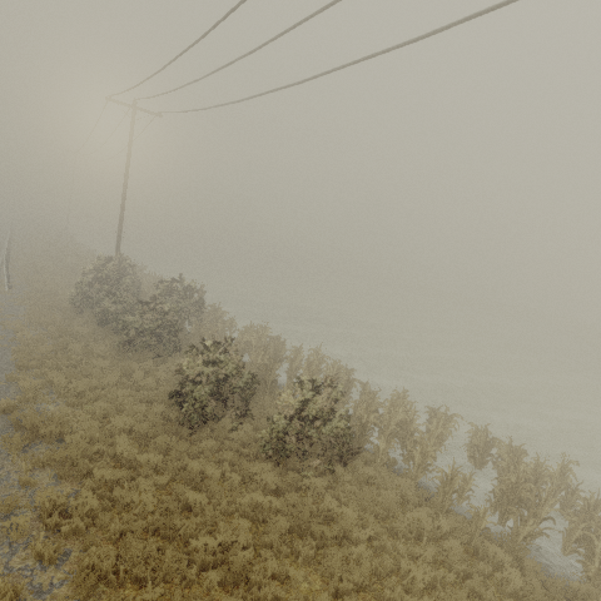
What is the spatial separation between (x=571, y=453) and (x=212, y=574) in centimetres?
1730

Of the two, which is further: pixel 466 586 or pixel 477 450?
pixel 477 450

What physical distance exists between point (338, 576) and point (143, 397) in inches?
363

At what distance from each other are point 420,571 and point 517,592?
8.12 ft

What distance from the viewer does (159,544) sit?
7.89 metres

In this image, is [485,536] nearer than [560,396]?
Yes

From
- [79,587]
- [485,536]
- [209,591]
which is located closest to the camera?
[79,587]

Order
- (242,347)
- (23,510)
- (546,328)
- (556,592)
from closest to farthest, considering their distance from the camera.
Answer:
(23,510) < (556,592) < (242,347) < (546,328)

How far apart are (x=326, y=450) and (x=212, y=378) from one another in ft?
14.0

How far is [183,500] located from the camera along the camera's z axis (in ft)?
30.2

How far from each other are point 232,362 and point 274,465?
3.47 meters

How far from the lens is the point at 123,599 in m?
6.74

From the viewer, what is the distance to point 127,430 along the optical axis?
11.9 metres

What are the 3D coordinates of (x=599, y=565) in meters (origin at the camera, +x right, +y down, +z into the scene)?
(7.17, 6.41, 9.34)

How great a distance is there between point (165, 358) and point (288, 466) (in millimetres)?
9236

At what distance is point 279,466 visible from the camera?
11826 mm

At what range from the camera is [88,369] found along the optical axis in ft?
50.1

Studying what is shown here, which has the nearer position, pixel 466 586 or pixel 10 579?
pixel 10 579

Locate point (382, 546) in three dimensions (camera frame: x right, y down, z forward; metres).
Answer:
(1.95, 5.93, 9.20)

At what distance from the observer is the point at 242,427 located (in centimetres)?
1372

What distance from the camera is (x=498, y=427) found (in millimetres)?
19071
